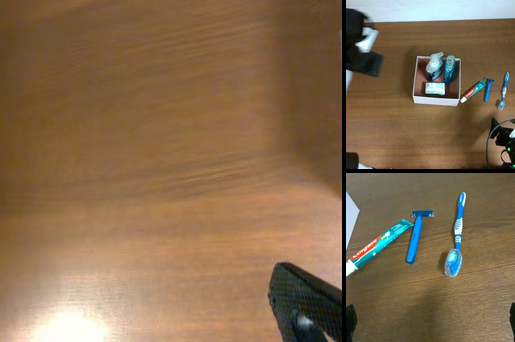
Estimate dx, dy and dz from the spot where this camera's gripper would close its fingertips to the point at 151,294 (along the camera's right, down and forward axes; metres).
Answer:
(-0.013, 0.133, 0.321)

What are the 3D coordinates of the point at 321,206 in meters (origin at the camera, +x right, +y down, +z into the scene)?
(0.170, 0.041, 0.378)

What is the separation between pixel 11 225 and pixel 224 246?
31.2 centimetres

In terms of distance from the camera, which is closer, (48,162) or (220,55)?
(220,55)

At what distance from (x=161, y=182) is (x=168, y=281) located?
0.133 m

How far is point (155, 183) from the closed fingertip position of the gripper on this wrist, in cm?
31.2

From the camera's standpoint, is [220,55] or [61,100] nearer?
[220,55]

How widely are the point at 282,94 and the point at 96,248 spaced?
1.011 feet

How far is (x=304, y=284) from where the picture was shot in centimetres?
8.4

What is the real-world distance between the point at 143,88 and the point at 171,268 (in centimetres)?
23.9

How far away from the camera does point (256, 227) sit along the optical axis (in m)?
0.390

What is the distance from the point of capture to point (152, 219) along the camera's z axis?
1.342 ft

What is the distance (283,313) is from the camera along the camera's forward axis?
3.71 inches

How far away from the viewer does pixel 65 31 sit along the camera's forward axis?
411mm

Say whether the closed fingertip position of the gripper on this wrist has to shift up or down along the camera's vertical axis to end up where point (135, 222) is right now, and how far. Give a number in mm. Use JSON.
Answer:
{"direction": "down", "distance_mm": 36}

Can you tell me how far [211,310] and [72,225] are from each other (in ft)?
0.713

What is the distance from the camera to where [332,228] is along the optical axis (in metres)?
0.378

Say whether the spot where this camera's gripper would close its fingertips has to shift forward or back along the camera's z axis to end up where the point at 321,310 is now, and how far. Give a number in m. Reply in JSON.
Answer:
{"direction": "back", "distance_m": 0.017}

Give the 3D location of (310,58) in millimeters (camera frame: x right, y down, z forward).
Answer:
(155, -127, 370)

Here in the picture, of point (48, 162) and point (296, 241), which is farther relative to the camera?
point (48, 162)

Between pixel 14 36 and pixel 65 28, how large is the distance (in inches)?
3.24

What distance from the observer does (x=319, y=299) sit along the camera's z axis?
78 millimetres

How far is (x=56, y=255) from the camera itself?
1.424ft

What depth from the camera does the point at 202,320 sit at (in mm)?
407

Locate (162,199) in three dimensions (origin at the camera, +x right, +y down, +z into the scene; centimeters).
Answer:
(-1.3, 3.8, 40.5)
